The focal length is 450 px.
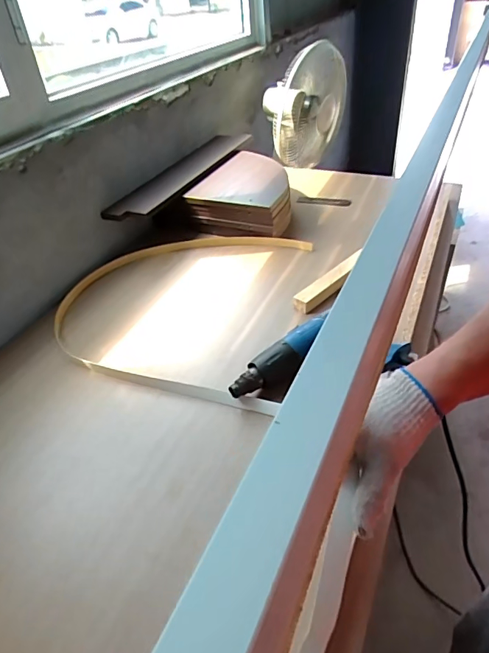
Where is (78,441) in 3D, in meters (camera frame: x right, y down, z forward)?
(-0.271, 0.188, 0.730)

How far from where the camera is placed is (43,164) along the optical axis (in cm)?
93.0

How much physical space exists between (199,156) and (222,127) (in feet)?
1.05

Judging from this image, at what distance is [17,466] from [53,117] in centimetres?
77.0

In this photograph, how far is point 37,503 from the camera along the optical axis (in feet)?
2.10

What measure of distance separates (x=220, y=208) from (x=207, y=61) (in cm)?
62.2

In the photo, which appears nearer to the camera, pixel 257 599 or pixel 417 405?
pixel 257 599

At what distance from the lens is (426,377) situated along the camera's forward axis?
42.8 centimetres

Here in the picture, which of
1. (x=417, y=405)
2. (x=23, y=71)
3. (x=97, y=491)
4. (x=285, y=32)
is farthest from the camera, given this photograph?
(x=285, y=32)

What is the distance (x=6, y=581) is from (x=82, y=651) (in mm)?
146

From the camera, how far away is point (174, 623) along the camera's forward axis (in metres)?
0.10

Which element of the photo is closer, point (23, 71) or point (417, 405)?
point (417, 405)

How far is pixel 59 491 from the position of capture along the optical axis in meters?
0.65

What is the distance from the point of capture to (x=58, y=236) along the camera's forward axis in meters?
1.02

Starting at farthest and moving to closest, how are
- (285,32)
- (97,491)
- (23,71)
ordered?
(285,32) → (23,71) → (97,491)

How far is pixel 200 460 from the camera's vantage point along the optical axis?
0.69m

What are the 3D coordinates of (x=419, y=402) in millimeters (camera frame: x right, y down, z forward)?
(164, 72, 421)

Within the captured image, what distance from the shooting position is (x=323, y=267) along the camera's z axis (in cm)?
104.6

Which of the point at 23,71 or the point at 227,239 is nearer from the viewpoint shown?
the point at 23,71

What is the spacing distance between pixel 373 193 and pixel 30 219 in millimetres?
947

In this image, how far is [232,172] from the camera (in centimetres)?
136.1

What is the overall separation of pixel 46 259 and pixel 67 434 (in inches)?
17.65

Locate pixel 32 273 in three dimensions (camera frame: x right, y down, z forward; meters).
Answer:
(-0.464, -0.115, 0.978)
